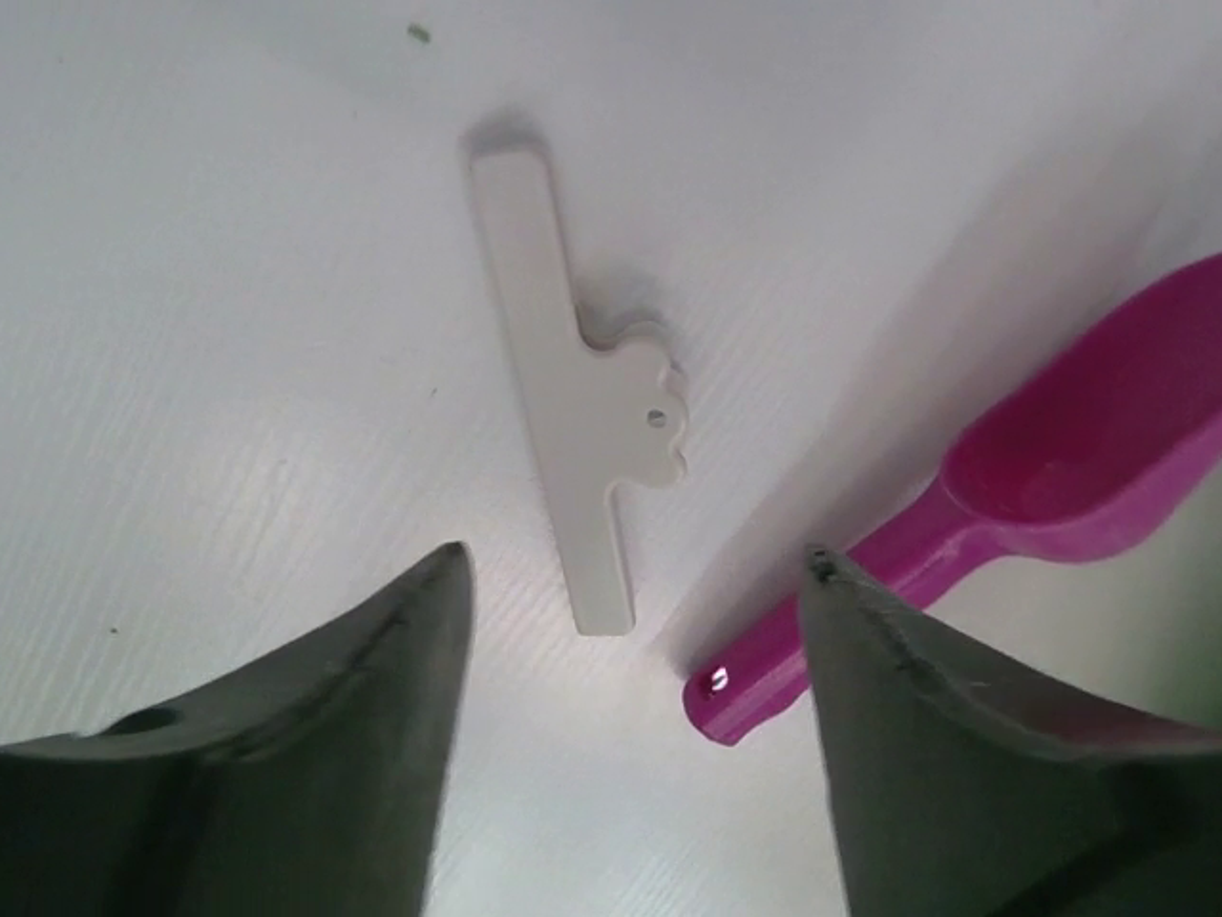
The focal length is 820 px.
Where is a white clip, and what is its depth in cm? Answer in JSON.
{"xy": [602, 402], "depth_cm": 23.0}
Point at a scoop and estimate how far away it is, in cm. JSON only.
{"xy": [1081, 459], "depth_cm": 23.2}
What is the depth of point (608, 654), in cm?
27.7
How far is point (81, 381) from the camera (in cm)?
21.5
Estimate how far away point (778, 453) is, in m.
0.259
